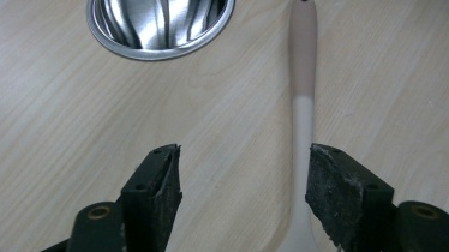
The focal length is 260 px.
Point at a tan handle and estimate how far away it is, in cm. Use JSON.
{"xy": [303, 16], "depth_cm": 24.9}
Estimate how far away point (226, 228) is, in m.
0.190
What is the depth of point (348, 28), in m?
0.245
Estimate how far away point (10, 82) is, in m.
0.246
